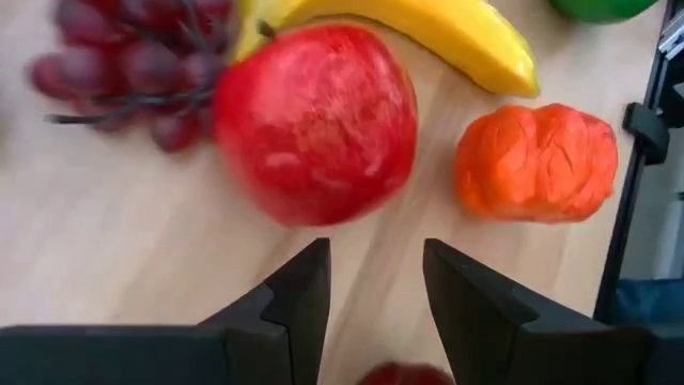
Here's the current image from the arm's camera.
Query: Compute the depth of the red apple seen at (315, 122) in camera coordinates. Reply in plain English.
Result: In this image, the depth of the red apple seen at (315, 122) is roughly 106 mm.
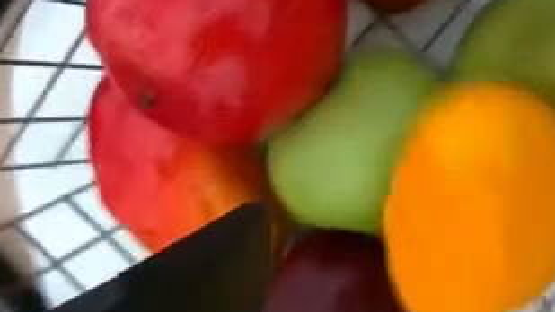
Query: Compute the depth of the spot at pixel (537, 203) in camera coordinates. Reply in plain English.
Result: In this image, the depth of the spot at pixel (537, 203) is roughly 140 mm.
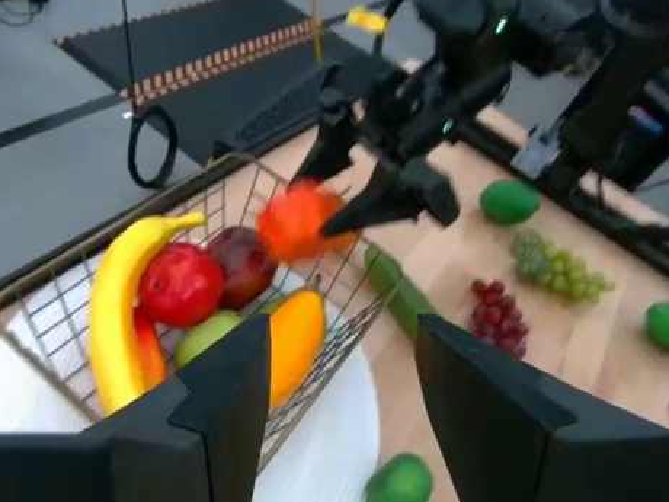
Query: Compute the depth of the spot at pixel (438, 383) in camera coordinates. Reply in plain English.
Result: In this image, the depth of the spot at pixel (438, 383) is roughly 96 mm.
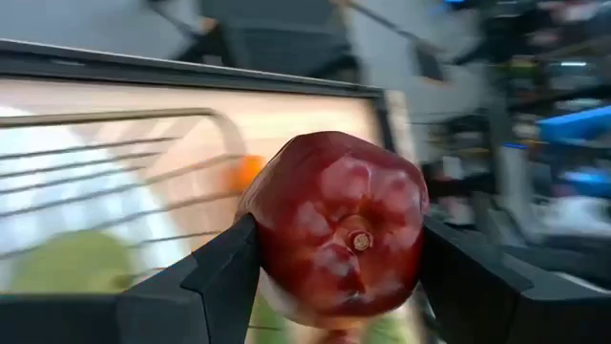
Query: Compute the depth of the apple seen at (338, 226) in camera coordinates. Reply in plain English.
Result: In this image, the depth of the apple seen at (338, 226) is roughly 87 mm.
